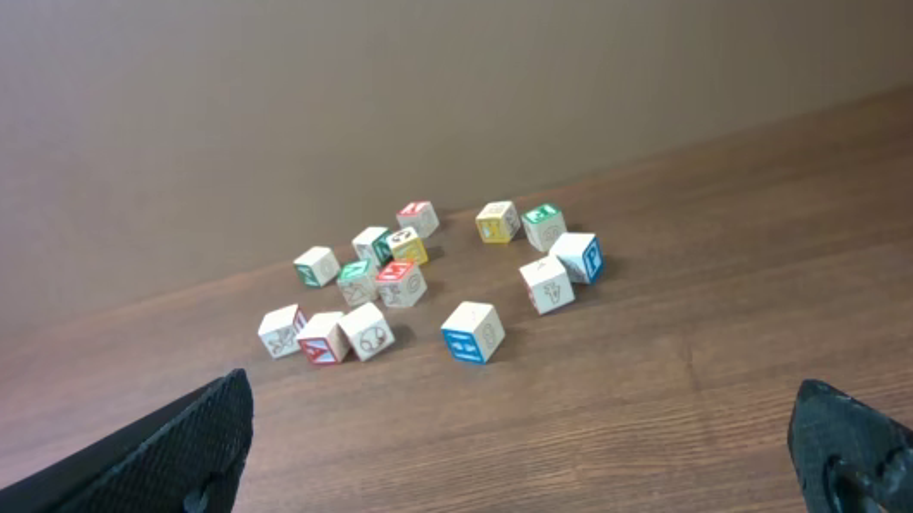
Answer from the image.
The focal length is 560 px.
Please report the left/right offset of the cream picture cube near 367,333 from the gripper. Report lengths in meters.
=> Left 0.122 m.
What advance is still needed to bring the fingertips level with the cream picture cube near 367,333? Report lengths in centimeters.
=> 28.1 cm.
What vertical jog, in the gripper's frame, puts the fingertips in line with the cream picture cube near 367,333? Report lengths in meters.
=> Down 0.203 m.
